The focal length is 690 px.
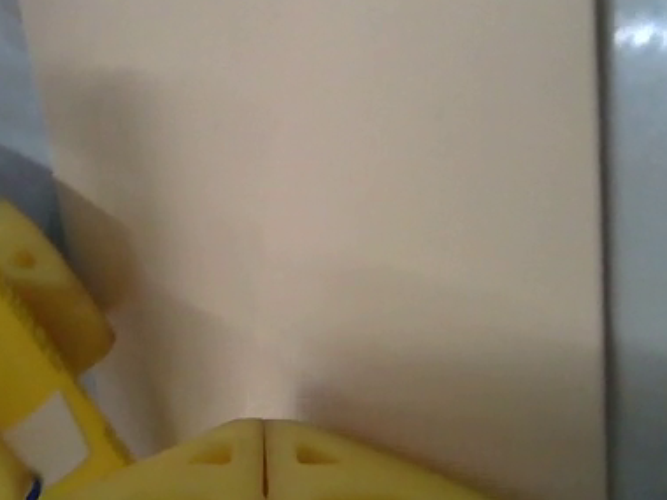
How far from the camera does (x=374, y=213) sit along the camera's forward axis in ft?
0.262

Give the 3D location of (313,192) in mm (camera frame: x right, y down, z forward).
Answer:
(-3, -7, 86)

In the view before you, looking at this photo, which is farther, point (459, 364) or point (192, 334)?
point (192, 334)

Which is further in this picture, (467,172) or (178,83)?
(178,83)

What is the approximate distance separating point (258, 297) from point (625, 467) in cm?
5.0

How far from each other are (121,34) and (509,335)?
7.5 cm

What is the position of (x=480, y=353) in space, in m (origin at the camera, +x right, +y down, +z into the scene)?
(0.015, 0.011, 0.076)

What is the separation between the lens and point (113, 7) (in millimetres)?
105

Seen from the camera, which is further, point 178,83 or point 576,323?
point 178,83

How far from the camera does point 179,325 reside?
117 millimetres

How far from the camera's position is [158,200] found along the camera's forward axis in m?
0.111

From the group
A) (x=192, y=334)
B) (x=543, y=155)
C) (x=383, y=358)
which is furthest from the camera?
(x=192, y=334)

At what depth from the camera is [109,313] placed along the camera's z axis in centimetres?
13.6

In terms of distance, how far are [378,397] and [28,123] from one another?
0.321 ft

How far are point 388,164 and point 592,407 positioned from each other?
1.23 inches

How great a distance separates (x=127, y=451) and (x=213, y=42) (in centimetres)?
7.0

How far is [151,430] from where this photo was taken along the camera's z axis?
0.136m

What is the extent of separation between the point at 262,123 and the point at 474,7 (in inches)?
1.32

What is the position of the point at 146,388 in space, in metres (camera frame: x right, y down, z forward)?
(-0.036, 0.027, 0.133)

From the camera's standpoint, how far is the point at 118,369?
0.460 feet

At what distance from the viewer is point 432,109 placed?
0.232 ft

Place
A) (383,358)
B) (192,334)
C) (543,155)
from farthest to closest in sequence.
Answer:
(192,334) → (383,358) → (543,155)

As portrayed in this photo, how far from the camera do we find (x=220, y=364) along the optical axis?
0.366 feet
